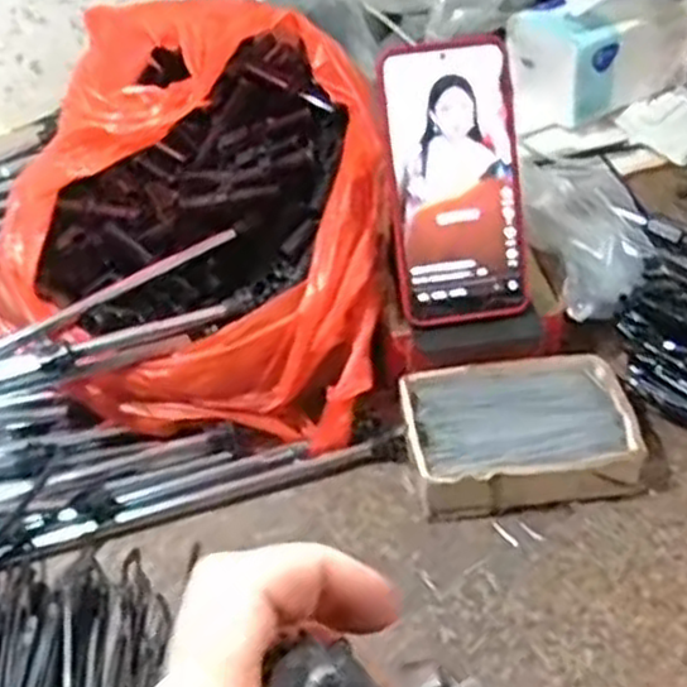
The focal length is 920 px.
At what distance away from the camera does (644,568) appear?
50.0 centimetres

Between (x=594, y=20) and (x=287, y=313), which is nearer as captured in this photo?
(x=287, y=313)

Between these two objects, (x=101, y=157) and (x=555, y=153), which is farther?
(x=555, y=153)

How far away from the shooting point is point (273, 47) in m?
0.685

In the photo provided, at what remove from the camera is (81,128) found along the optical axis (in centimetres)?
49.1

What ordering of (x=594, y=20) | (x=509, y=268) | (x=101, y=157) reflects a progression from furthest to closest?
(x=594, y=20) → (x=509, y=268) → (x=101, y=157)

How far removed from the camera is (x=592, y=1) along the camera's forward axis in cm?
76.4

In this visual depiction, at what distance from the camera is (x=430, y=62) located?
1.756 feet

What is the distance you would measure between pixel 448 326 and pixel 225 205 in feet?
0.525

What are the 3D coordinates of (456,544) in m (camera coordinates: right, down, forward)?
(0.064, 0.113, 0.516)

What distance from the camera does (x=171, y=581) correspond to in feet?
1.664

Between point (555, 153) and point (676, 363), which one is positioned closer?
point (676, 363)

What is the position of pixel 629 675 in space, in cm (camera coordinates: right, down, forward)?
(14.2, 16.5, 45.5)

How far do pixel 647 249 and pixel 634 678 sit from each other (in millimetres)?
288

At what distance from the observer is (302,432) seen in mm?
572

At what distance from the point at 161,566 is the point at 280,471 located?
0.287 ft

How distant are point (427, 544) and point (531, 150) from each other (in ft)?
1.327

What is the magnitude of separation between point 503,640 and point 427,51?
332 mm

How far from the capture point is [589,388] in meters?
0.563

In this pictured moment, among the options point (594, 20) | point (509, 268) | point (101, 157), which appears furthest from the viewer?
point (594, 20)

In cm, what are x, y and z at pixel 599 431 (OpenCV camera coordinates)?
(15.4, 5.3, 55.0)

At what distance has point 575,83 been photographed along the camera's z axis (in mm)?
778

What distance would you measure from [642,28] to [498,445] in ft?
1.450
